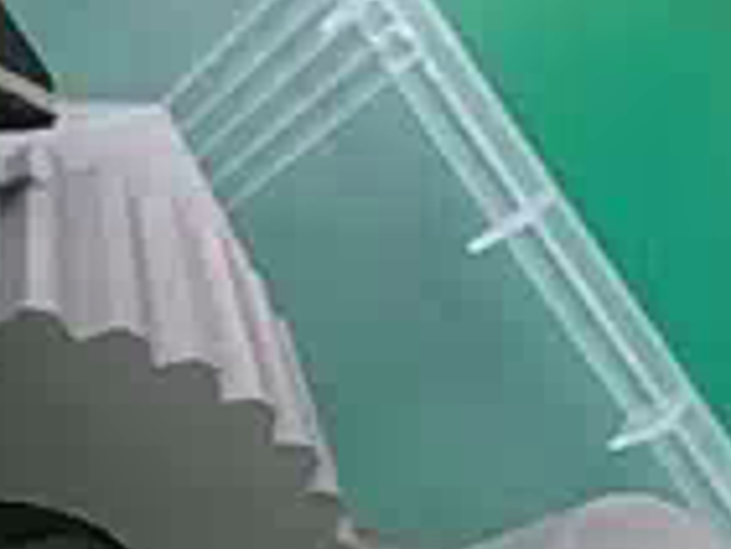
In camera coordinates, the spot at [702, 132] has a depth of 53.3 centimeters.
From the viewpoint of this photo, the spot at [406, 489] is 25.6 centimeters away.
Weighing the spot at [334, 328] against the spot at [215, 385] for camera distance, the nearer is the spot at [215, 385].
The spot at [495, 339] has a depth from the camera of 22.2 centimeters.
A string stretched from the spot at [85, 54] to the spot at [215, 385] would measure 14.2 centimeters.
